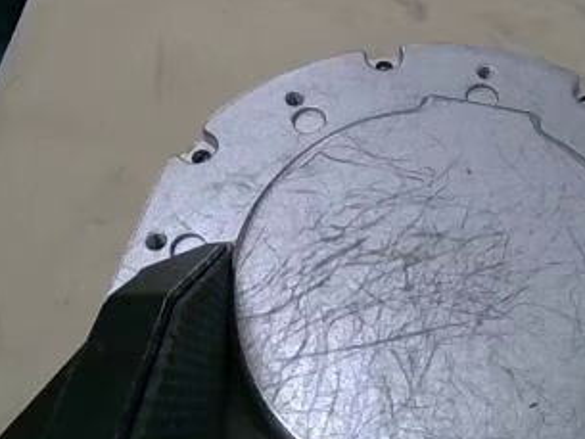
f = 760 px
Q1. How do pixel (x=246, y=48) and the lid at pixel (x=449, y=315) compare, which is closer to the camera?
Options: the lid at pixel (x=449, y=315) | pixel (x=246, y=48)
A1. the lid at pixel (x=449, y=315)

Q2. Distance of pixel (x=208, y=426) from the lens?
Options: 1.7 inches | 3.4 inches | 6.6 inches | 0.9 inches
A2. 3.4 inches

Q3. From the camera's point of view, is pixel (x=269, y=330) more than 8.3 inches away?
Options: Yes | No
A3. No

Q4. Estimate depth: pixel (x=474, y=200).
Options: 7.9 inches | 4.1 inches
A4. 4.1 inches

Q5. Find the distance between pixel (x=307, y=369) and the camera.
Options: 10.2 inches | 17.1 inches | 6.1 inches | 3.6 inches
A5. 3.6 inches

Q6. Tell me how far into the scene pixel (x=256, y=374) sits, measured from the camera.
Options: 3.6 inches | 14.3 inches | 28.3 inches | 7.2 inches
A6. 3.6 inches

